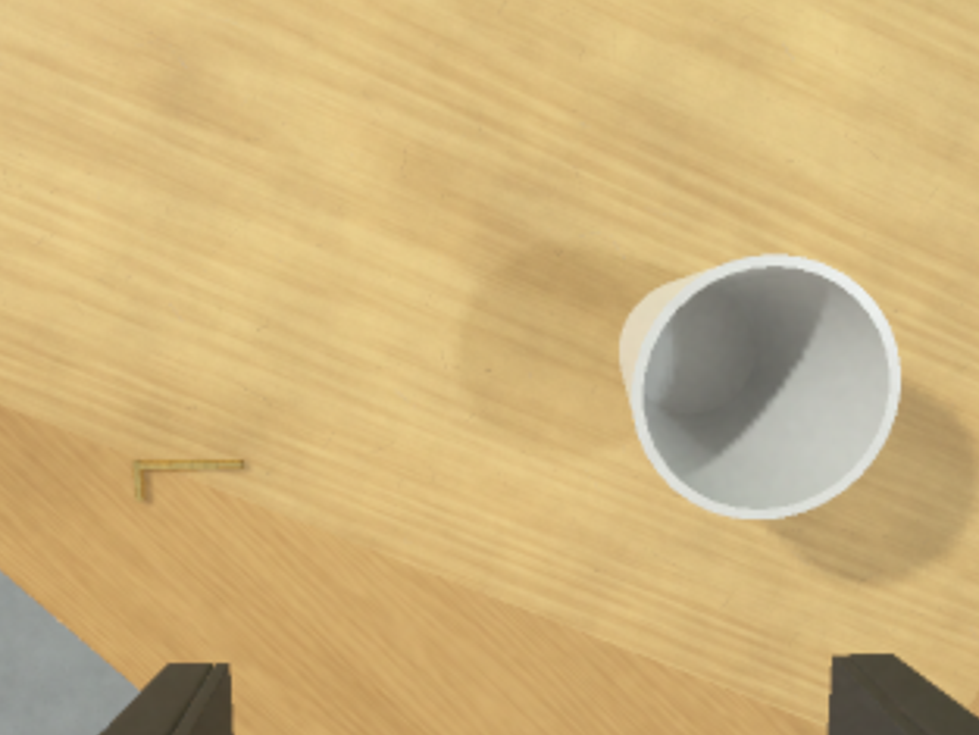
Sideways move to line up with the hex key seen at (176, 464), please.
Left 11.4 cm.
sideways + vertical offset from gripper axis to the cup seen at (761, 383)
Right 9.6 cm, then up 2.2 cm.
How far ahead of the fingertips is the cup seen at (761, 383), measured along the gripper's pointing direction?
18.1 cm.
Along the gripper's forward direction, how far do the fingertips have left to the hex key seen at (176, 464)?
19.1 cm.
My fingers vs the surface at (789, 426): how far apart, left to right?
Right 9.5 cm.
